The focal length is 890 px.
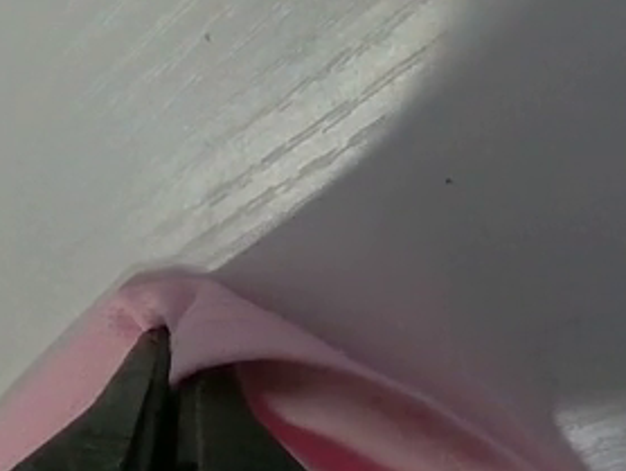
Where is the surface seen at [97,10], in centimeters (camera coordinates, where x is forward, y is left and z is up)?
(12.5, 3.1, 3.2)

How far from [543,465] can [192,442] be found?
5.7cm

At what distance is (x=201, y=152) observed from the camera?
5.06 inches

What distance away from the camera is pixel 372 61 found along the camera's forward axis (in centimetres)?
11.2

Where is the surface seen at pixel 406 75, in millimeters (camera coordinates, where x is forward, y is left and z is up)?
(111, -11, 20)

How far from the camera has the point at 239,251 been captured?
133mm

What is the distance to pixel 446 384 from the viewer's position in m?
0.129

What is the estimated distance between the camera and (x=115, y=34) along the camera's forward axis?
12.6cm

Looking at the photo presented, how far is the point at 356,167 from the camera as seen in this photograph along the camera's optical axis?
0.119 meters

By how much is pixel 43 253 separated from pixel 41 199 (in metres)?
0.011

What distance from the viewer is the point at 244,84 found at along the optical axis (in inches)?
4.76

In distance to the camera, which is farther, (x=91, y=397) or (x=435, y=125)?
(x=91, y=397)

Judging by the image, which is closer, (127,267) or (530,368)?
(530,368)

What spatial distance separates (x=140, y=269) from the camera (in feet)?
0.471

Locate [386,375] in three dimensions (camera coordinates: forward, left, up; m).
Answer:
(0.132, -0.010, -0.021)

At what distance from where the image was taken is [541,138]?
108 millimetres

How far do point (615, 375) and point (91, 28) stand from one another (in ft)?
0.283

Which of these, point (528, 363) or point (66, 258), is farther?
point (66, 258)

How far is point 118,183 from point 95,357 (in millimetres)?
37

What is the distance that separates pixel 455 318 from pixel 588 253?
0.021 m

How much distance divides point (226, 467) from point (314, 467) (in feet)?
0.192
